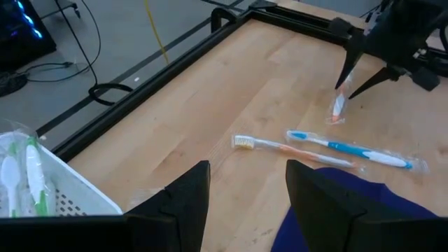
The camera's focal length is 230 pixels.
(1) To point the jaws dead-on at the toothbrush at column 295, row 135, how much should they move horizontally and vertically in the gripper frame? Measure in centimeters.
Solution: 10 cm to the right, 8 cm down.
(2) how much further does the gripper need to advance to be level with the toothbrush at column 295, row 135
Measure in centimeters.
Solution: 24 cm.
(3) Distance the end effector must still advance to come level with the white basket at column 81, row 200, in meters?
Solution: 0.11 m.
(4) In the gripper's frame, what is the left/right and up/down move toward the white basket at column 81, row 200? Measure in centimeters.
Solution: 17 cm to the left, 11 cm down.
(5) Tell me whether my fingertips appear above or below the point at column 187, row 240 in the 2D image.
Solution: Above.
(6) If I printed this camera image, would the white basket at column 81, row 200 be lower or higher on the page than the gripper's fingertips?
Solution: Lower.
